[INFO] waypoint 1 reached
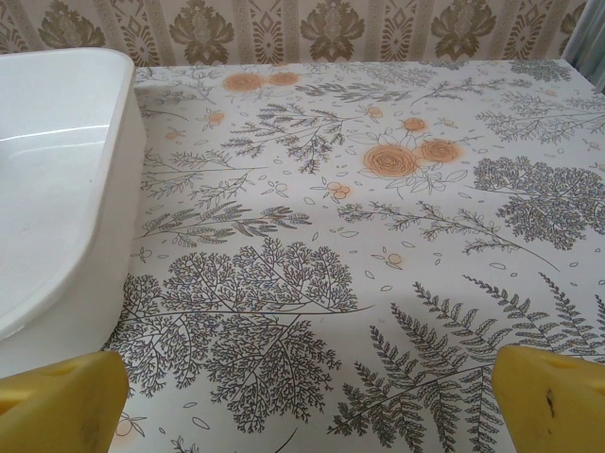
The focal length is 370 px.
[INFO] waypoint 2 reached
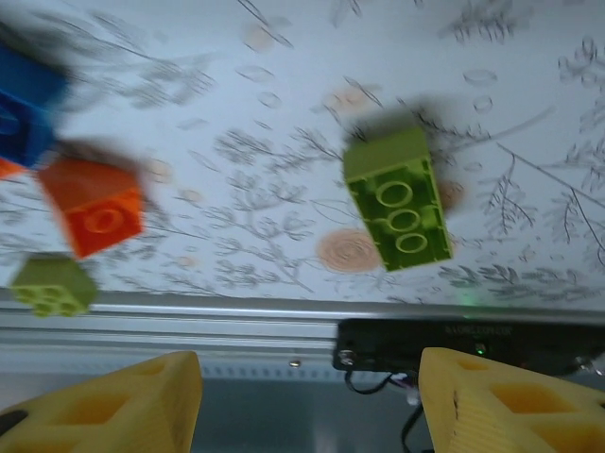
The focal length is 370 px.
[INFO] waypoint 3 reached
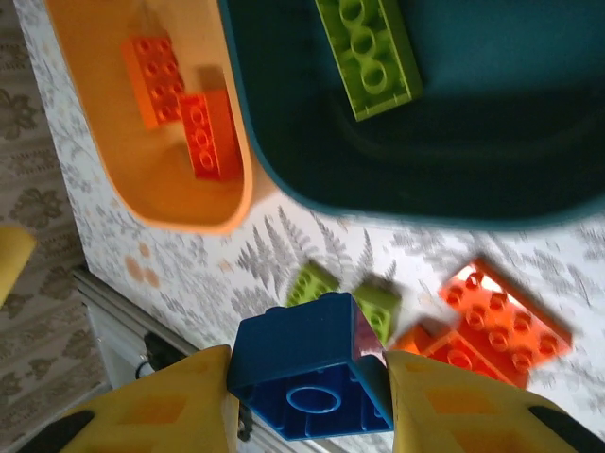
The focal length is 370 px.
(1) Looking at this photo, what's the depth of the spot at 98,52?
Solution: 27.1cm.
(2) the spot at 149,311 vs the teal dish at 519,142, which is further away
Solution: The spot at 149,311.
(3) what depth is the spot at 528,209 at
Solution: 12.7cm.
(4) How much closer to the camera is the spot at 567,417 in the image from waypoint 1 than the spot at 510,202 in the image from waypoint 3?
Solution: 6.6cm.
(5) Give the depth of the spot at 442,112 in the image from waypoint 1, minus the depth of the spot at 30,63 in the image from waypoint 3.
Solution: -17.5cm.
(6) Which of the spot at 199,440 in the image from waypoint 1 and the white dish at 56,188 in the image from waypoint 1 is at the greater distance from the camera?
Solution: The white dish at 56,188 in the image from waypoint 1.
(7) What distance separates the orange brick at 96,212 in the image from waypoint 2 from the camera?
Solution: 15.6cm.
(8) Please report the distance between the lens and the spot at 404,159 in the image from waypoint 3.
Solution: 20.2cm.
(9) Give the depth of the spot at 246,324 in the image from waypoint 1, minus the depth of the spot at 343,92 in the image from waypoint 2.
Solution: 5.6cm.
